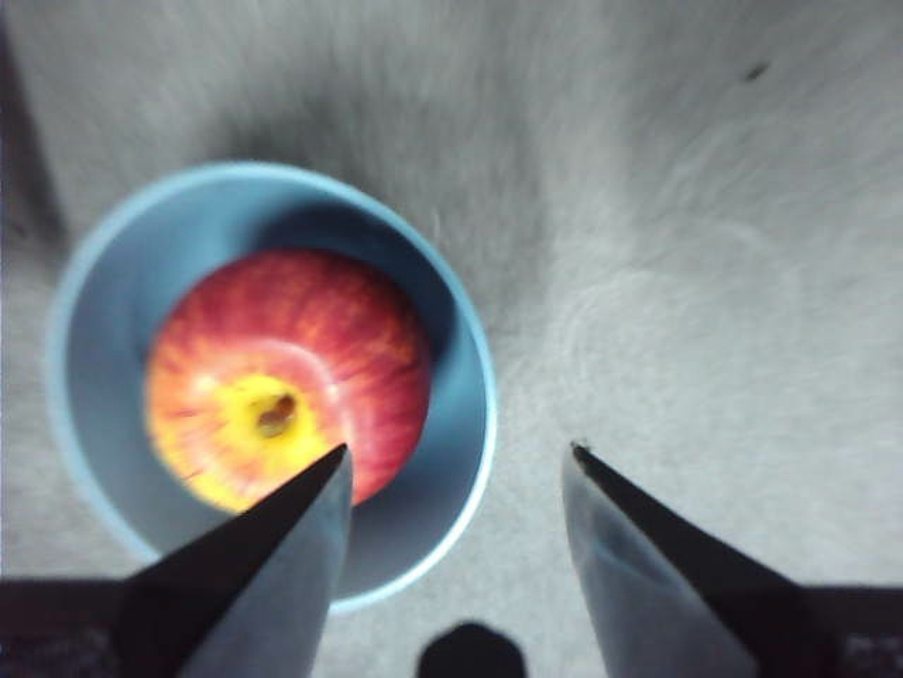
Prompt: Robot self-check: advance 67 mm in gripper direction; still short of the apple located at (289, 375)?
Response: no

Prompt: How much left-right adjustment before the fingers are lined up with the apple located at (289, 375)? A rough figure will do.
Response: Estimate: 43 mm left.

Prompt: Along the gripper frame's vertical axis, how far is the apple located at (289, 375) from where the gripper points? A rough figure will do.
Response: Approximately 6 mm up.

